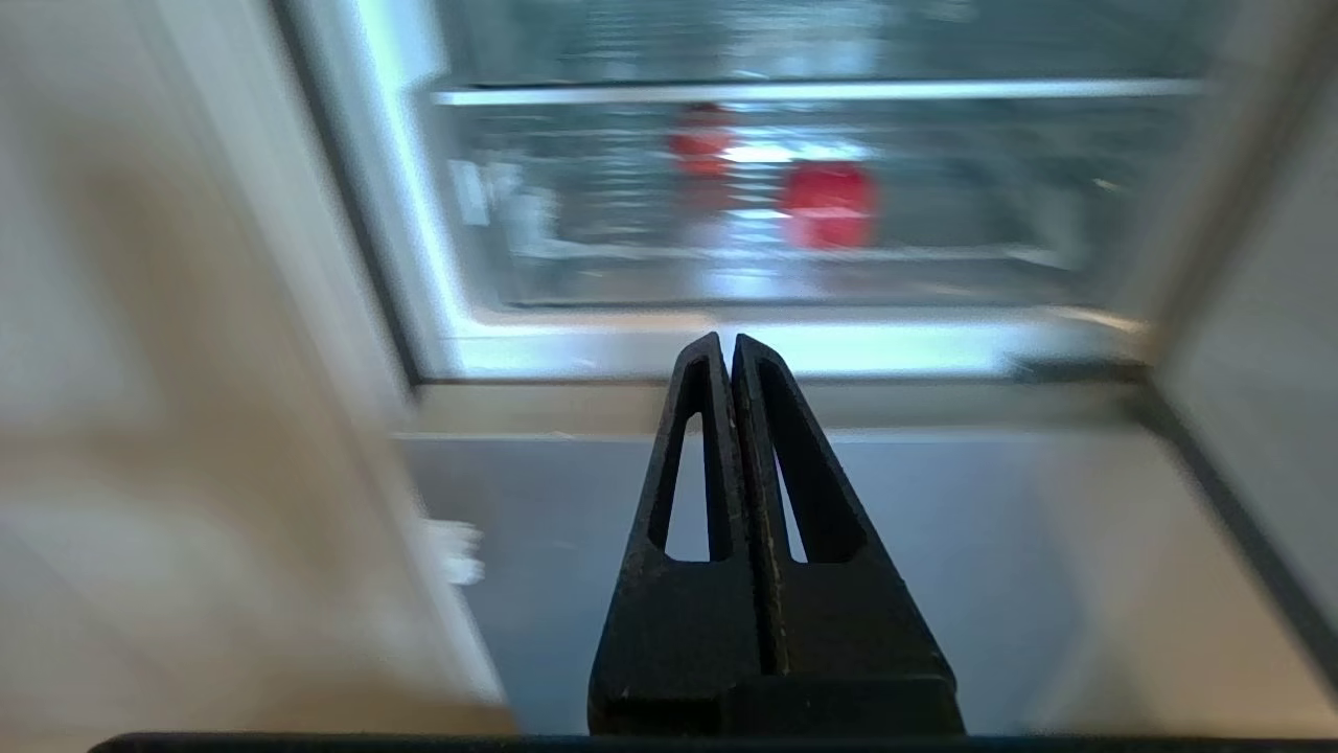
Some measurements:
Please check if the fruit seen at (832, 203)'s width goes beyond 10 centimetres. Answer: No
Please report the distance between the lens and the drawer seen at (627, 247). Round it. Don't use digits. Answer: Fifty-two centimetres
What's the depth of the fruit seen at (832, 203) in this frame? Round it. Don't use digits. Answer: Fifty-one centimetres
